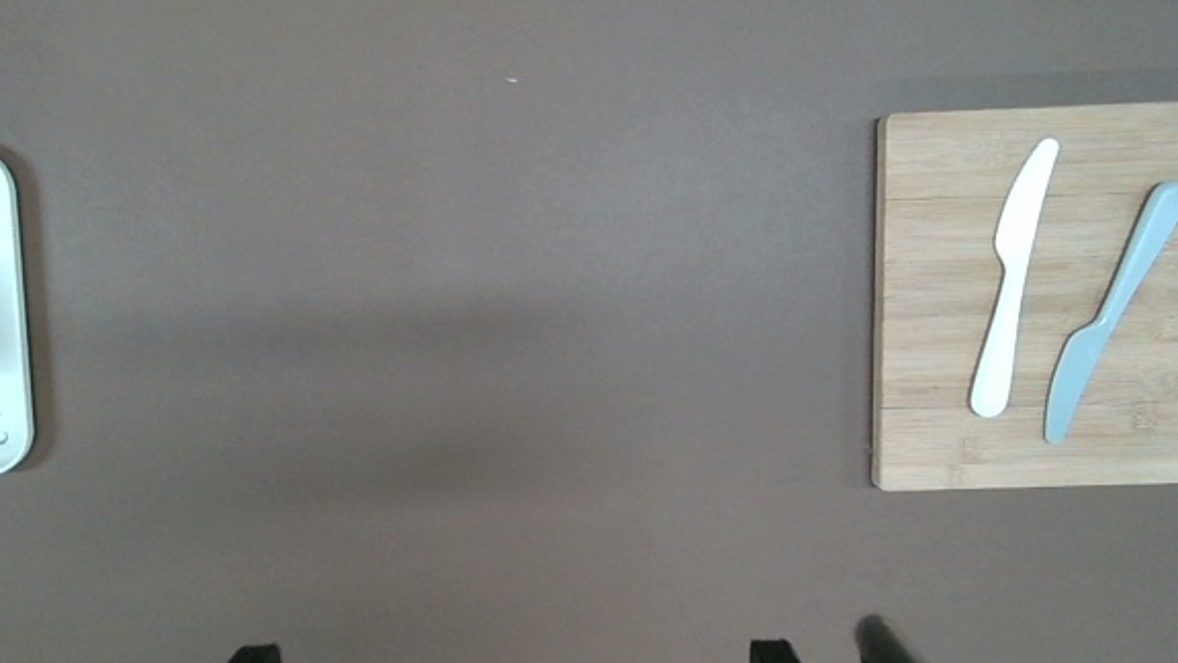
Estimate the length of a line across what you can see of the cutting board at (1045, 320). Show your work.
Physical size ≈ 24.0 cm
Edges: (1045, 109), (1045, 485)
Size in the image = 485 - 109 = 376 px
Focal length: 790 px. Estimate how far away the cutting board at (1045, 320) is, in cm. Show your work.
Distance = focal length * physical size / size in the image = 790 * 24.0 / 376 = 50.4 cm
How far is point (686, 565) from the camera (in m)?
0.54
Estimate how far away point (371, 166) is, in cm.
50.4
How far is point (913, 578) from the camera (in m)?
0.53
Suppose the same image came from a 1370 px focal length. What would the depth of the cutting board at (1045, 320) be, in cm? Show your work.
Distance = focal length * physical size / size in the image = 1370 * 24.0 / 376 = 87.4 cm
